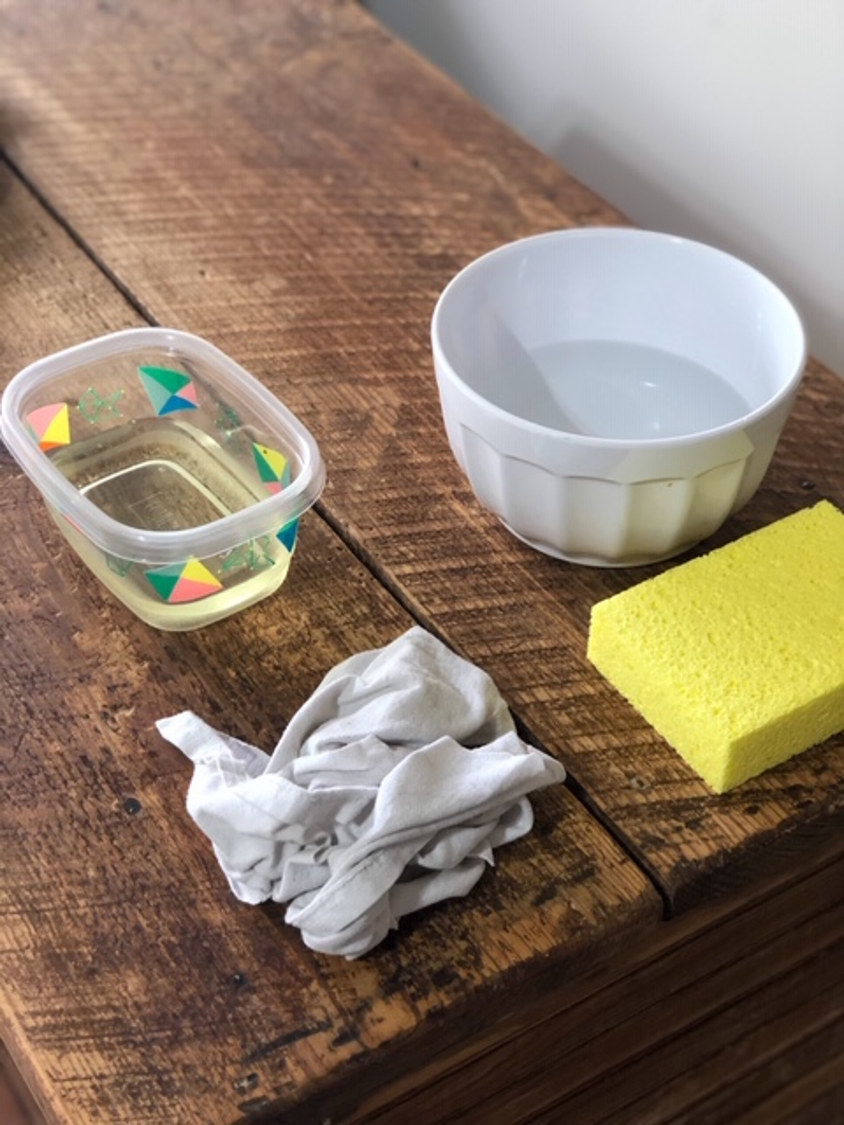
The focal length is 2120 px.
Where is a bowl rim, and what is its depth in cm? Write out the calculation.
Pixel: (589, 438)
Endpoints: (431, 322), (804, 364)
Span in pixels = √((804 - 431)² + (364 - 322)²) = 375 px
Real span ≈ 15.0 cm
Depth = focal length × real span / span in pixels = 2120 × 15.0 / 375 = 84.8 cm
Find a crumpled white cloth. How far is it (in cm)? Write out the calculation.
Pixel: (368, 793)
Endpoints: (217, 849), (516, 737)
Span in pixels = √((516 - 217)² + (849 - 737)²) = 319 px
Real span ≈ 11.7 cm
Depth = focal length × real span / span in pixels = 2120 × 11.7 / 319 = 77.8 cm
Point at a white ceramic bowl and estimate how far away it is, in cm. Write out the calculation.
Pixel: (614, 387)
Endpoints: (438, 380), (793, 398)
Span in pixels = √((793 - 438)² + (398 - 380)²) = 355 px
Real span ≈ 15.2 cm
Depth = focal length × real span / span in pixels = 2120 × 15.2 / 355 = 90.8 cm
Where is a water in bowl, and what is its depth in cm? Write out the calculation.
Pixel: (626, 392)
Endpoints: (523, 384), (748, 405)
Span in pixels = √((748 - 523)² + (405 - 384)²) = 226 px
Real span ≈ 9.8 cm
Depth = focal length × real span / span in pixels = 2120 × 9.8 / 226 = 91.9 cm
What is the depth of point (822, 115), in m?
1.10
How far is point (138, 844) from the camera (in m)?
0.79
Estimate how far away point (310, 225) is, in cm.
108.8
